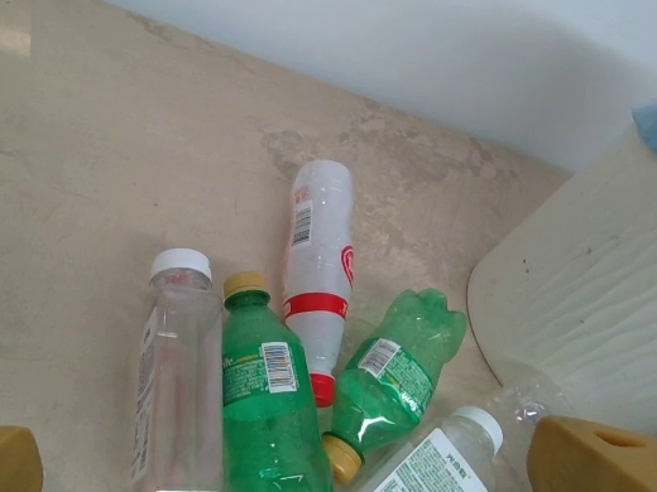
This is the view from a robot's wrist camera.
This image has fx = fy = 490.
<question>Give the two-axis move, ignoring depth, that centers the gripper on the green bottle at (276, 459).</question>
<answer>0.001 meters left and 0.144 meters down to line up with the green bottle at (276, 459).</answer>
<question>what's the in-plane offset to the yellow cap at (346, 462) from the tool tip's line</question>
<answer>I'd say 0.043 meters right and 0.175 meters down.</answer>
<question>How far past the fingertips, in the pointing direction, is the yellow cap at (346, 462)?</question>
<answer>Roughly 0.154 meters ahead of the tips.</answer>
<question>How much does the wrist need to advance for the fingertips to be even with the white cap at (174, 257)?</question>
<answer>0.220 meters along the approach axis.</answer>
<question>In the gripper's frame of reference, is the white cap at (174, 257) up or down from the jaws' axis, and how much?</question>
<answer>The up/down move of the end effector in its own frame that lines it up with the white cap at (174, 257) is 0.065 meters down.</answer>
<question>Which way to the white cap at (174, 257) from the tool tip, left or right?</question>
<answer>Left, I think.</answer>
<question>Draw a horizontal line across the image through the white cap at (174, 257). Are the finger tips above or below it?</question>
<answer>In the image, the finger tips are below the white cap at (174, 257).</answer>
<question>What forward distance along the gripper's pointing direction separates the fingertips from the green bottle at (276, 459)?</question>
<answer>Estimated 0.127 meters.</answer>
